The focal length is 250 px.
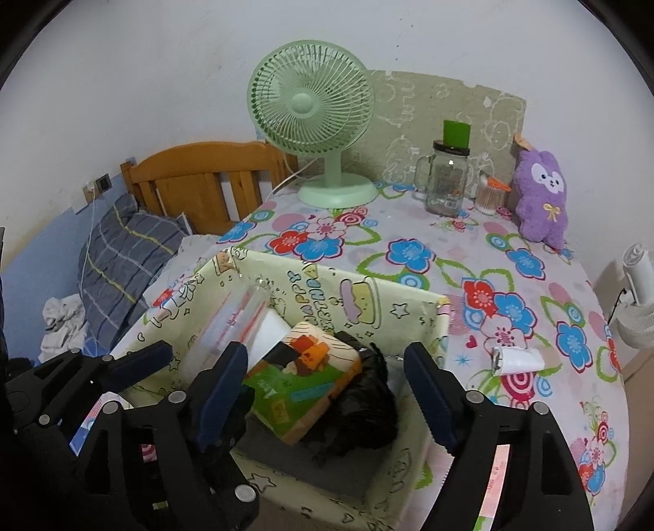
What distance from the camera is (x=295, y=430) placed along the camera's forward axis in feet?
0.402

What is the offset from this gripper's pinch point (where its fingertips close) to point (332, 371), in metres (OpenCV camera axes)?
(0.004, 0.018, 0.012)

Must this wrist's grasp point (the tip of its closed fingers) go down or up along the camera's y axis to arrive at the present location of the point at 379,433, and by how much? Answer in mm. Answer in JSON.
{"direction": "down", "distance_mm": 52}

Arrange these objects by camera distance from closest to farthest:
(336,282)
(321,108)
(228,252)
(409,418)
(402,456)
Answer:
1. (402,456)
2. (409,418)
3. (336,282)
4. (228,252)
5. (321,108)

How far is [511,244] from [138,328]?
21.24 inches

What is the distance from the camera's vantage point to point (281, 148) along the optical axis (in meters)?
0.404

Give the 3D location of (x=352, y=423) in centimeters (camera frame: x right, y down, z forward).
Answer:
(1.6, 8.0, 12.4)

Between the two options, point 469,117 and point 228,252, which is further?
point 469,117

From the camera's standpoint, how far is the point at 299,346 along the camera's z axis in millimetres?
159

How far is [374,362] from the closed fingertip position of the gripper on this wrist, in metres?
0.049

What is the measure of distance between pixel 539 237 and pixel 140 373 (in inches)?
23.63

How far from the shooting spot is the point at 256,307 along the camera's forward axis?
194mm

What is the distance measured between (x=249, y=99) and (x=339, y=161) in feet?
0.728

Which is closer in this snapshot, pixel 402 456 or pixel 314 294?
pixel 402 456

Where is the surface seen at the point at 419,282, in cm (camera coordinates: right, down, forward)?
(12.3, 0.3, 30.9)

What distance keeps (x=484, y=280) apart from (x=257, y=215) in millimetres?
418

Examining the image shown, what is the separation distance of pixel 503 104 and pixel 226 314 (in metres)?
0.632

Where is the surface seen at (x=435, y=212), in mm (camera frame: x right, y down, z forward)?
(213, -130, 439)

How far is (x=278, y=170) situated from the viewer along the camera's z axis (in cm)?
61.9

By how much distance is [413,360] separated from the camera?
100mm

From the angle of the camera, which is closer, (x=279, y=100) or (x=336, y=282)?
(x=336, y=282)

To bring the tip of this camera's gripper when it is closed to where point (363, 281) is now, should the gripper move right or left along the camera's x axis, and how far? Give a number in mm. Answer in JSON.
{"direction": "right", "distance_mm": 26}

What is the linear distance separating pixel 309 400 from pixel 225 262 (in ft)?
0.464

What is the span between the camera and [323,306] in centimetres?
20.4

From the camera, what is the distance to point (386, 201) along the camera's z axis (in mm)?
493

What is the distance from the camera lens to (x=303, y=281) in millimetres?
197

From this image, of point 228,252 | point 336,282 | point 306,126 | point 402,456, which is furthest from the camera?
point 306,126
